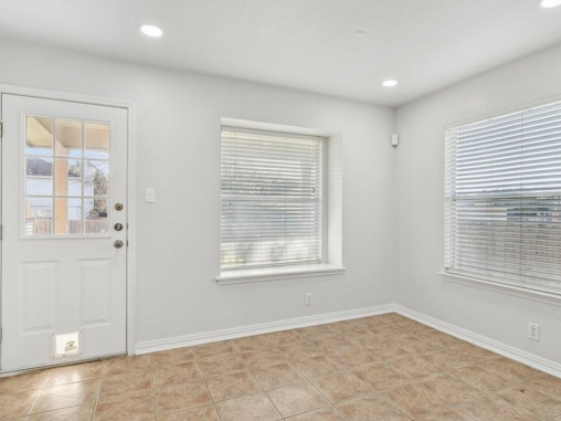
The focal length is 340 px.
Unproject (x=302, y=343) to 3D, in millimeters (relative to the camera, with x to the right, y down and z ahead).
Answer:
(199, 1188, 3034)

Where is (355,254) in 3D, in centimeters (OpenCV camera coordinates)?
(83, 49, 373)

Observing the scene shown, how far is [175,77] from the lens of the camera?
3.00 meters

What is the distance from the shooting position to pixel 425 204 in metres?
3.50

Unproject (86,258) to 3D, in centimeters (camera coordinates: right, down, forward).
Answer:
(-148, 37, 270)

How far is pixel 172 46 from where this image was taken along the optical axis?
2.60 meters

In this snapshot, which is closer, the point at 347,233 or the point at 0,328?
the point at 0,328

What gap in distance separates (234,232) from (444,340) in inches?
88.1

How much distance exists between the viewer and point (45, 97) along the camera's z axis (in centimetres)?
263

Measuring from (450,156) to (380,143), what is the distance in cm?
82

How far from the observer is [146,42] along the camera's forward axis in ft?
8.36

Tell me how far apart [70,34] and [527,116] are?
3.40m

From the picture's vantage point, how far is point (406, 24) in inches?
86.8

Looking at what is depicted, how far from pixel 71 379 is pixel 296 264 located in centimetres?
220

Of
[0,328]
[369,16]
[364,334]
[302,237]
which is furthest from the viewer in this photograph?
[302,237]

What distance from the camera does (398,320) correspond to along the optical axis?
11.7 feet

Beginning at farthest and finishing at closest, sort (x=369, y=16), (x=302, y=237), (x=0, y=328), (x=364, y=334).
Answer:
(x=302, y=237) → (x=364, y=334) → (x=0, y=328) → (x=369, y=16)

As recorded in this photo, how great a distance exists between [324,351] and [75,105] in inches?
108

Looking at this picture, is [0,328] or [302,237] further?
[302,237]

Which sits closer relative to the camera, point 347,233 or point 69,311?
point 69,311

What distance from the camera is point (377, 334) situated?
3.20m

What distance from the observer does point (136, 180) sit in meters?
2.86

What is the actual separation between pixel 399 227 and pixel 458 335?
1.28 meters
